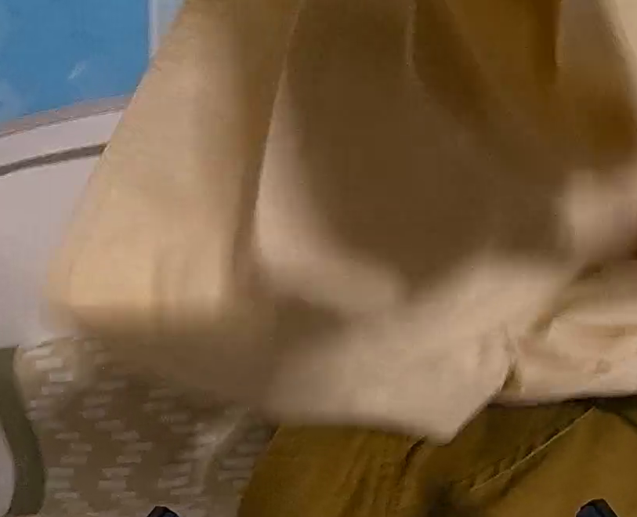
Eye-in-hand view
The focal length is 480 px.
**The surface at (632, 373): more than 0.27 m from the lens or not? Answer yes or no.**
No

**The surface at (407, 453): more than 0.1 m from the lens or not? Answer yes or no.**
Yes

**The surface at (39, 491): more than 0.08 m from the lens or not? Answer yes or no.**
Yes

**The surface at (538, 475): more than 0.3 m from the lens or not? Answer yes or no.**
No

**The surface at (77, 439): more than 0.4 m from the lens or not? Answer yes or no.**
No

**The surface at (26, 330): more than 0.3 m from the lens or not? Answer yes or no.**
No

